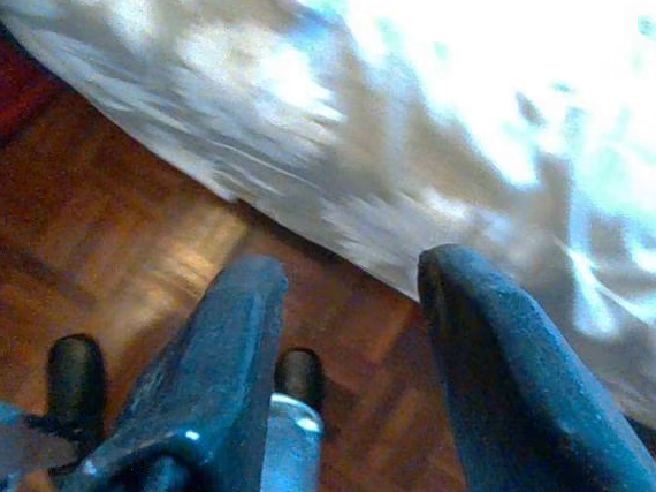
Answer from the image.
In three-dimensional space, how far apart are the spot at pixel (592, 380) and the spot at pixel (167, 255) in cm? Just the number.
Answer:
65
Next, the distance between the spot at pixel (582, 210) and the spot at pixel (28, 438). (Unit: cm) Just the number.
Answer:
53
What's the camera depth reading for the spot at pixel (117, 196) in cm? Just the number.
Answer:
66
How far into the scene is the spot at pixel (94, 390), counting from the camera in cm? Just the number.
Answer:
62
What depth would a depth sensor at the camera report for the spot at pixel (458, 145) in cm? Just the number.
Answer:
26
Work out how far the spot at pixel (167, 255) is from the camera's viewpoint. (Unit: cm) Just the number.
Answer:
66
